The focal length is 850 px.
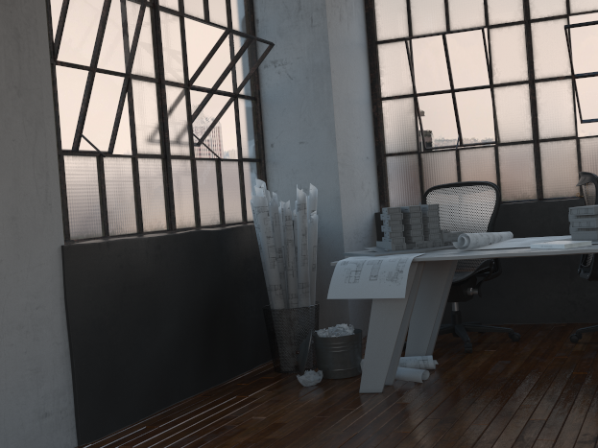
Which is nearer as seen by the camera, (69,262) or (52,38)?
(69,262)

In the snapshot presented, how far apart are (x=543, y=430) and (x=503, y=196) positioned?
3.17 metres

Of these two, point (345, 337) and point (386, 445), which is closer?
point (386, 445)

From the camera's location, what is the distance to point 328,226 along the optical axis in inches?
239

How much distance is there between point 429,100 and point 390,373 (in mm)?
2759

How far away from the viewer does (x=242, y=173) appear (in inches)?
235

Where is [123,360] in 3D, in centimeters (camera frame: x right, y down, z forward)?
(-85, 66, 424)

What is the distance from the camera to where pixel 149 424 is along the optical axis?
4.22 metres

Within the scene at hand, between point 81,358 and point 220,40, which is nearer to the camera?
point 81,358

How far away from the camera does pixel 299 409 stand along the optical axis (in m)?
4.24

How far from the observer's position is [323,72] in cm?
603

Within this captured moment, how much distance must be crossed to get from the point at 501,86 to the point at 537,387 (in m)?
2.86

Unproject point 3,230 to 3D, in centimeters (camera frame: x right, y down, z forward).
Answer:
(-120, 3, 360)

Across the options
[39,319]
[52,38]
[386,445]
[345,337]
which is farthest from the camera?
[345,337]

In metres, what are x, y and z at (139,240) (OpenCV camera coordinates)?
(-0.81, 0.08, 4.42)

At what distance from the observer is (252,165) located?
6.15 m

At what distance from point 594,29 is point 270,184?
256cm

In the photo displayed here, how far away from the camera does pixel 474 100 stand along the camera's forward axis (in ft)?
21.2

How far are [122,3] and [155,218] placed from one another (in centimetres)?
122

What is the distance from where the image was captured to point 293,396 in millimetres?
4514

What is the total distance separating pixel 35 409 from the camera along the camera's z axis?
12.2 feet

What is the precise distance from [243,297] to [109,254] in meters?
1.34

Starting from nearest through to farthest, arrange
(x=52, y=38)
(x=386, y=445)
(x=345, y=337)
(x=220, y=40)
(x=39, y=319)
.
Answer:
(x=386, y=445)
(x=39, y=319)
(x=52, y=38)
(x=345, y=337)
(x=220, y=40)
